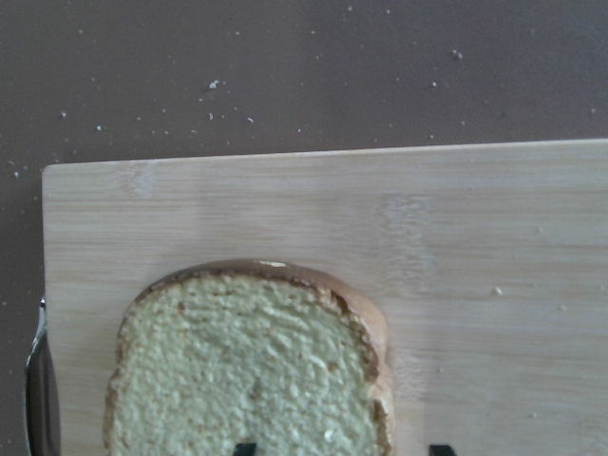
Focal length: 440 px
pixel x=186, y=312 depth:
160 millimetres.
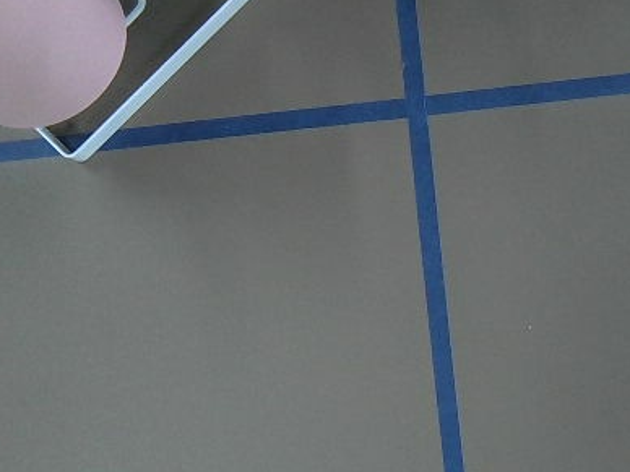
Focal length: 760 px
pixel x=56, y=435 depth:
391 millimetres.
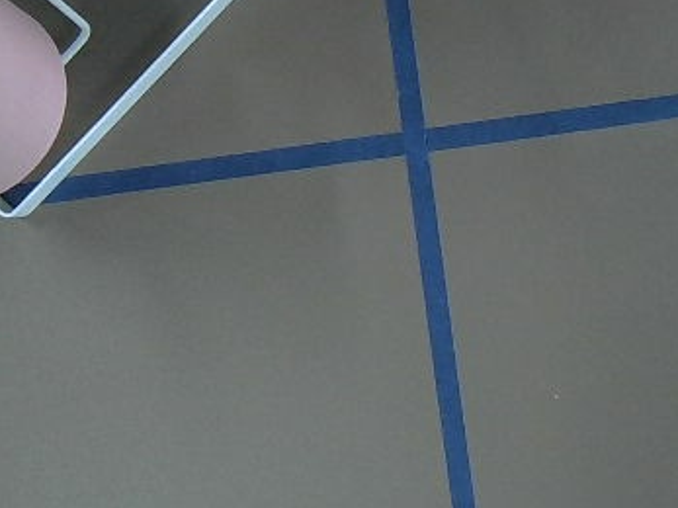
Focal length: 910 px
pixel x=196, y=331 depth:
395 millimetres.
